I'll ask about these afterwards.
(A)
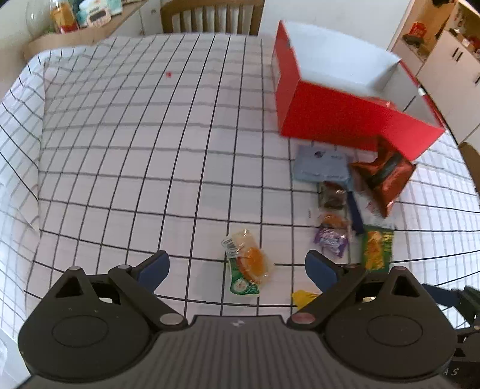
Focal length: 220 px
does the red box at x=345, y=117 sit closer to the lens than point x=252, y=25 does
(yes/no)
Yes.

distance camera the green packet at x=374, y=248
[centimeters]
Close to 23 cm.

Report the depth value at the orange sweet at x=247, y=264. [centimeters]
About 21 cm.

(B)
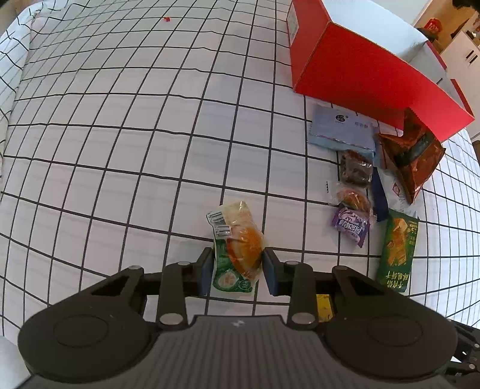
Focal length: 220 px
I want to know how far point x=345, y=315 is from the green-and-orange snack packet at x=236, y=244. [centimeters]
I get 9 cm.

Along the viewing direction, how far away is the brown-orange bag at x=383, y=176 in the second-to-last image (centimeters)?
The camera is 25 cm from the brown-orange bag at x=383, y=176 in the second-to-last image.

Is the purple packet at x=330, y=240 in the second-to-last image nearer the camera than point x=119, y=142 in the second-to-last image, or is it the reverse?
The purple packet at x=330, y=240 in the second-to-last image is closer to the camera.

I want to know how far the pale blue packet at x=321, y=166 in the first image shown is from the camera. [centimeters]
Maybe 28 cm.

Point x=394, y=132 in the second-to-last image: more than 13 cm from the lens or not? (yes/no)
Yes.

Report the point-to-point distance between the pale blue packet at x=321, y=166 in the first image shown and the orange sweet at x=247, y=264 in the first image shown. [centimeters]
17 cm

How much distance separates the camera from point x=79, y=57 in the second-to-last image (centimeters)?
It's roughly 37 cm from the lens.

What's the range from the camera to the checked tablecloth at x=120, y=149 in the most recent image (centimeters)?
Looks like 19 cm.

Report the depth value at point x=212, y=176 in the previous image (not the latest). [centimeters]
It's 28 cm away.

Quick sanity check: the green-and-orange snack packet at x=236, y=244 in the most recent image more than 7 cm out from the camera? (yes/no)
Yes.

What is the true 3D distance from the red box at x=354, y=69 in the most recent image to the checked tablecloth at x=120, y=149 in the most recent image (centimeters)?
I'd say 25 cm.

